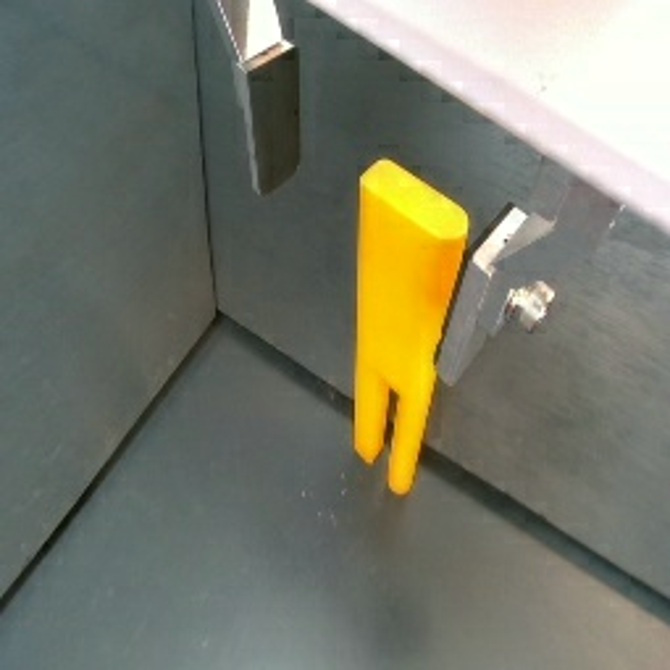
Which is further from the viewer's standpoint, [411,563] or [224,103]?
[224,103]

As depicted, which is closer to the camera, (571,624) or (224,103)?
(571,624)

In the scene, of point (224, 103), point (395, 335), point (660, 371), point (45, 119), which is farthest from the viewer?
point (224, 103)

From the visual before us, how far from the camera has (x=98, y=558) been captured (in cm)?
22.9

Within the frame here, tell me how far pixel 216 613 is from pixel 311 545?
0.056 meters

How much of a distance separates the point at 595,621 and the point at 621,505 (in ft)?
0.153

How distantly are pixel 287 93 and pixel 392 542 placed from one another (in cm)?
18.4

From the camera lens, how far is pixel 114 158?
0.265m

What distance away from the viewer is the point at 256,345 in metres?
0.300

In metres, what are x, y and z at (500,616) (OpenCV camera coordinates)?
(0.086, 0.110, 0.213)

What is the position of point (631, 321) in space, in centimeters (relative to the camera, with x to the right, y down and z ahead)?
(15.1, -0.5, 20.9)

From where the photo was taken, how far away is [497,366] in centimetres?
23.3

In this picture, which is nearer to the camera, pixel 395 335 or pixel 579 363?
pixel 395 335

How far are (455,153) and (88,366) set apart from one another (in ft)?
0.786

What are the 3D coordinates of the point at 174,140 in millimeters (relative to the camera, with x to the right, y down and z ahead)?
(-116, -105, 294)

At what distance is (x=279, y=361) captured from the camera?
0.961 ft

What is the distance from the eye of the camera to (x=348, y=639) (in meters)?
0.209

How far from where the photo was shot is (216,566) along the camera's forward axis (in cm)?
22.6

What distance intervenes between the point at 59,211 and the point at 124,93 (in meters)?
0.077

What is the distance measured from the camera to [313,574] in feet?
0.736

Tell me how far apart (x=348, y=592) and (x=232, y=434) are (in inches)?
4.04

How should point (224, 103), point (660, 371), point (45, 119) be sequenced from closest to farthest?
point (660, 371) < point (45, 119) < point (224, 103)

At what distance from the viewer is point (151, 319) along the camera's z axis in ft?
0.894
